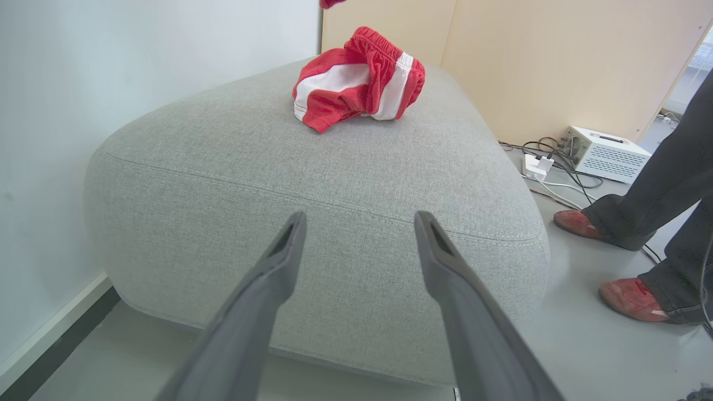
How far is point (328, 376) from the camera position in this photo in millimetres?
411

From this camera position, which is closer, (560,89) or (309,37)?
(309,37)

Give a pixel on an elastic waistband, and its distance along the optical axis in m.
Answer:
(380,44), 0.303 m

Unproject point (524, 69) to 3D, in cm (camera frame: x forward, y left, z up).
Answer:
(131.2, -82.5, 71.3)

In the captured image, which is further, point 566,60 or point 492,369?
point 566,60

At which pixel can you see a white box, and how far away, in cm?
(604, 153), 125.0 cm

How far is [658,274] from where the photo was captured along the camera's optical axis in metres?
0.592

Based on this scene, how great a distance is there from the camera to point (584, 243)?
2.714ft

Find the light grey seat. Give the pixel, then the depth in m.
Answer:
(278, 184), 0.267 m

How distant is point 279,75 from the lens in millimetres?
482

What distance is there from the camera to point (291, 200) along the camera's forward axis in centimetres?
26.2

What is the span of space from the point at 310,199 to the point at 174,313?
0.231 meters

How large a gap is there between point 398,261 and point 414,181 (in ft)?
0.284

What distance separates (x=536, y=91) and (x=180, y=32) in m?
1.545

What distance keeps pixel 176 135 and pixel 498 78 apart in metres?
1.520

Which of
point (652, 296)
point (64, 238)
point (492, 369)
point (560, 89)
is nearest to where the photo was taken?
point (492, 369)

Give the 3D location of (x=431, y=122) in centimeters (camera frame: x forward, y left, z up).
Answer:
(39.4, -10.8, 13.3)

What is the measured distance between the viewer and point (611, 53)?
1216mm

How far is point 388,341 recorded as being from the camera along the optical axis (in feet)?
0.958

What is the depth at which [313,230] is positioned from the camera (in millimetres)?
259
